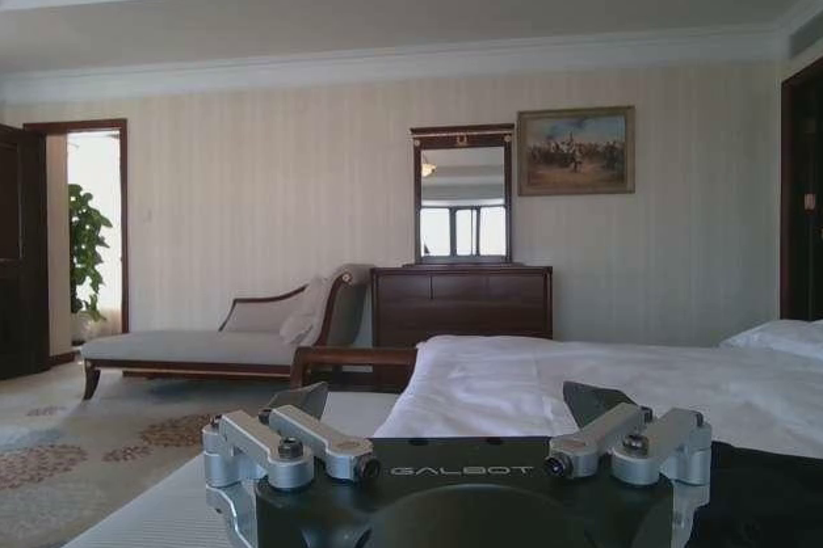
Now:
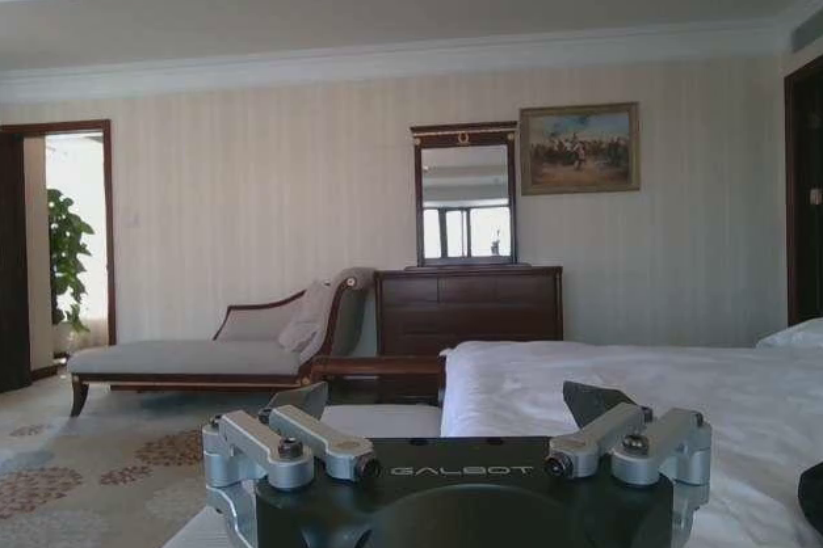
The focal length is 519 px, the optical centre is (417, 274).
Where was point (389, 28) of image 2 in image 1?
[390, 32]
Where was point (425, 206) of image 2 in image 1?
[424, 205]
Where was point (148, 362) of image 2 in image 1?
[156, 350]
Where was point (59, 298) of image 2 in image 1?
[78, 288]
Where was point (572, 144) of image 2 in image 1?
[569, 147]
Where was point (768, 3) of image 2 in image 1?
[765, 8]
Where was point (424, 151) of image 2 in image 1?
[424, 152]
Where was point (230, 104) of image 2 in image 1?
[239, 104]
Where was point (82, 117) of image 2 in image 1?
[100, 116]
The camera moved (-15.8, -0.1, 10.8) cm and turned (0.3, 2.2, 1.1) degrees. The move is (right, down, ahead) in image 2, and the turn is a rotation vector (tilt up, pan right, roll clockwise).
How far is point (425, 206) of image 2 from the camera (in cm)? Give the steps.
Same point in image 1: (424, 205)
Lens distortion: small
Without the rotation = (424, 205) rotated by (-0.3, -2.2, -1.1) degrees = (403, 208)
Disparity in x = 403 - 425 = -22 px
Pixels from centre = 403 - 417 = -14 px
Depth = (focal length · move right - pixels from centre · move ahead) / disparity = (519 · (-15.8) - (-14) · 10.8) / (-22) = (-8200.2 - (-151.2)) / (-22) = -8049 / (-22) = 365.9 cm
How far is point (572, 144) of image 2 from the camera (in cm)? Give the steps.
Same point in image 1: (569, 147)
Lens distortion: small
Without the rotation = (569, 147) rotated by (-0.3, -2.2, -1.1) degrees = (545, 148)
Disparity in x = 545 - 572 = -27 px
Pixels from centre = 545 - 417 = 128 px
Depth = (focal length · move right - pixels from centre · move ahead) / disparity = (519 · (-15.8) - 128 · 10.8) / (-27) = (-8200.2 - 1382.4) / (-27) = -9582.6 / (-27) = 354.9 cm
